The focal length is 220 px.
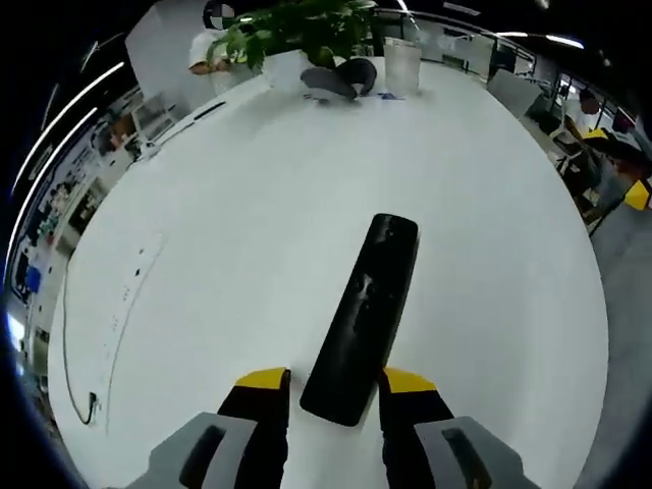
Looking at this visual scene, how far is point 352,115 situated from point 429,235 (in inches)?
10.35

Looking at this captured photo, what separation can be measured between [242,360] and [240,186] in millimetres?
192

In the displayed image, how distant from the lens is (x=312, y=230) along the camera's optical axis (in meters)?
0.184

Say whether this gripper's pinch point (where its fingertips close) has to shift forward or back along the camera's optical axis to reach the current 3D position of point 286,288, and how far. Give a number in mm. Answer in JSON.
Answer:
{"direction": "forward", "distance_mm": 34}

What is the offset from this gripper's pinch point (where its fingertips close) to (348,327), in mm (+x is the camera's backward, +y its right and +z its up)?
(-1, 10, 11)

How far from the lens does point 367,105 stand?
1.065 feet

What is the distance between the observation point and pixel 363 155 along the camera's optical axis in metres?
0.234

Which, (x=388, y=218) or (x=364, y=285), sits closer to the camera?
(x=364, y=285)

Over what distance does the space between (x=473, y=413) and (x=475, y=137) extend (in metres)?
0.376

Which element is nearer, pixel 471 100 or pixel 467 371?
pixel 467 371

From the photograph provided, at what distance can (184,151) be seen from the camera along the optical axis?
333mm

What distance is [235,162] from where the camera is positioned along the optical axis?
0.261 meters

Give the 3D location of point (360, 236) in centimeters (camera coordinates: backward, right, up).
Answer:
(-17.6, 1.9, 2.1)

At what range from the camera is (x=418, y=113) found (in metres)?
0.300

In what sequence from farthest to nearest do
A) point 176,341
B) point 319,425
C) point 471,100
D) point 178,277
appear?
point 471,100
point 178,277
point 176,341
point 319,425

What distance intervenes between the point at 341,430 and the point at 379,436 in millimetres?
25

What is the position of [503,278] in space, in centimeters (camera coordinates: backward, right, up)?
(-14.4, 14.3, -1.4)

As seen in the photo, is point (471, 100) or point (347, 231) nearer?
point (347, 231)

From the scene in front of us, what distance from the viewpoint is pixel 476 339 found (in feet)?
0.411

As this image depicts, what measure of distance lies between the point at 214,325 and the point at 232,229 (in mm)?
95

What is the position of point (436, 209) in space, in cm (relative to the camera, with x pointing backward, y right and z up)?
(-18.5, 9.4, 5.0)

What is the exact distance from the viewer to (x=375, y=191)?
0.662 ft

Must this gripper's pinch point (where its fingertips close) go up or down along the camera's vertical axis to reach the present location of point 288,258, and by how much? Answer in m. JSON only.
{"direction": "up", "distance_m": 0.053}

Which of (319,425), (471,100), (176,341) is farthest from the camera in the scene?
(471,100)

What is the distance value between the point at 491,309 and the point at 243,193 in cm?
26.9

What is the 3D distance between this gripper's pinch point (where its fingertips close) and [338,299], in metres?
0.037

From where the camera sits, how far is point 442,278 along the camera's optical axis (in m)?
0.151
